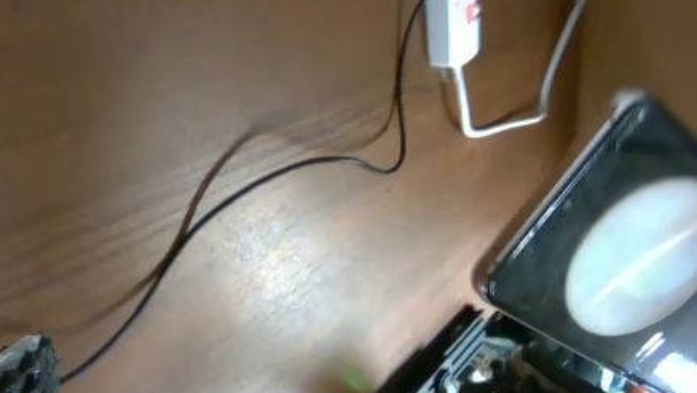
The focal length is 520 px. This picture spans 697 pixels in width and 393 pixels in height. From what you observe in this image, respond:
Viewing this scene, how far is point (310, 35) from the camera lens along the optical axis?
39.4 centimetres

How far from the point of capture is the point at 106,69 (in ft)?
0.917

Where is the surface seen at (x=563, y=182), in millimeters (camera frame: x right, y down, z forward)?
(60, -4, 153)

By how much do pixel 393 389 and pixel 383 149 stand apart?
284 millimetres

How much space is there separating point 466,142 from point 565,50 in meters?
0.283

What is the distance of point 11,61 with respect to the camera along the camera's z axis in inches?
9.50

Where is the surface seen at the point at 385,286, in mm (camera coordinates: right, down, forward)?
(36, 94, 549)

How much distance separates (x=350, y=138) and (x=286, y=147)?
7.6 cm

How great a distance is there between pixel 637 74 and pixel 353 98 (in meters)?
0.535

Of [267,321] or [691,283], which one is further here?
[267,321]

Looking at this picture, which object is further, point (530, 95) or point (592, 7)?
point (592, 7)

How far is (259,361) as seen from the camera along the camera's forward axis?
0.427 meters

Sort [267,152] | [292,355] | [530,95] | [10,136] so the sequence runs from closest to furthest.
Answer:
[10,136]
[267,152]
[292,355]
[530,95]

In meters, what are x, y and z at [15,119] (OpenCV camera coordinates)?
(-0.172, -0.040, 0.248)

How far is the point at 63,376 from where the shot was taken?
11.66 inches

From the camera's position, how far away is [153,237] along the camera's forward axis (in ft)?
1.068

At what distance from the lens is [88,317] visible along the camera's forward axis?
301 millimetres

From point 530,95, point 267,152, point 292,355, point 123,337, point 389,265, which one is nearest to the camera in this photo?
point 123,337

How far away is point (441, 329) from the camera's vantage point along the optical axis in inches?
26.33

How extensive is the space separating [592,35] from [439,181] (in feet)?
1.315

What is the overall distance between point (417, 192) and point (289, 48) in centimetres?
23.4

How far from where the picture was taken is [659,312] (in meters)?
0.184

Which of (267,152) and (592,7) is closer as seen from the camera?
(267,152)
